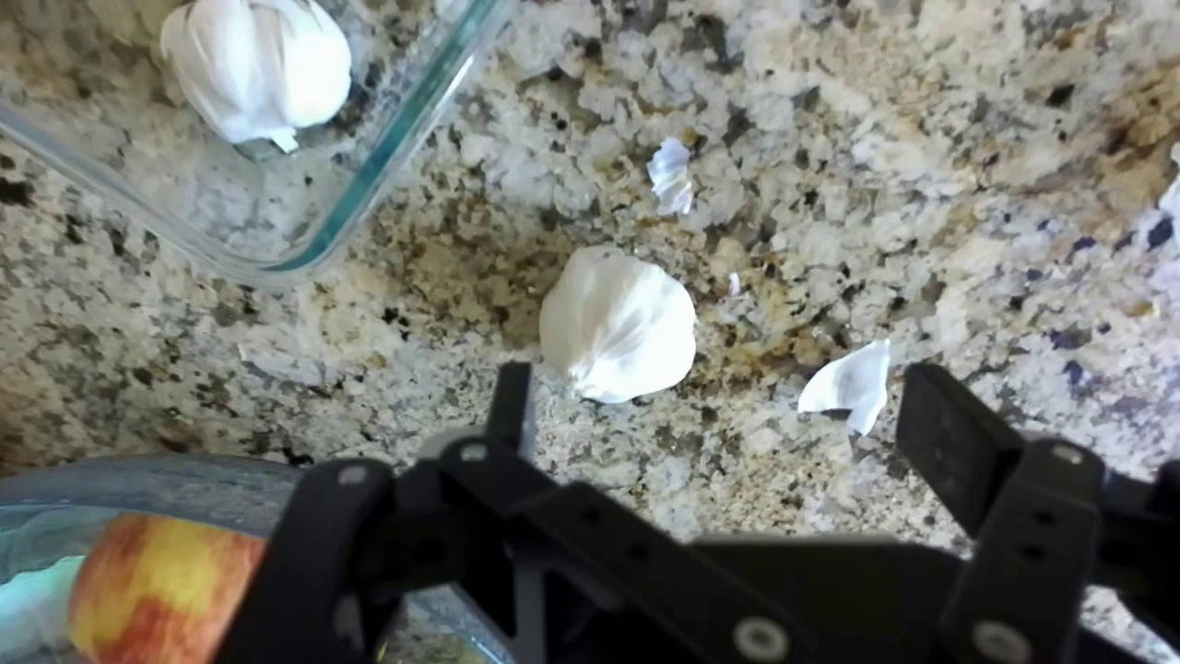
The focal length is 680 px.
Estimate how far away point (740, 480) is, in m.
0.31
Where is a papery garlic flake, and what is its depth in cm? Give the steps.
Pixel: (845, 388)
Edge pixels: (822, 368), (886, 391)
Size in the image = √((886 - 822)² + (391 - 368)²) = 68 px
Physical size ≈ 2.9 cm
Depth = focal length × physical size / size in the image = 680 × 2.9 / 68 = 29.0 cm
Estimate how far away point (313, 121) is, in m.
0.22
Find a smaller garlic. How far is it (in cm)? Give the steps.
Pixel: (669, 160)
Edge pixels: (666, 139), (672, 213)
Size in the image = √((672 - 666)² + (213 - 139)²) = 74 px
Physical size ≈ 2.7 cm
Depth = focal length × physical size / size in the image = 680 × 2.7 / 74 = 24.8 cm
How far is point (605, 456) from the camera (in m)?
0.31
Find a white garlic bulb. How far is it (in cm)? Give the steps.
Pixel: (616, 310)
Edge pixels: (545, 299), (692, 361)
Size in the image = √((692 - 545)² + (361 - 299)²) = 160 px
Physical size ≈ 6.0 cm
Depth = focal length × physical size / size in the image = 680 × 6.0 / 160 = 25.5 cm
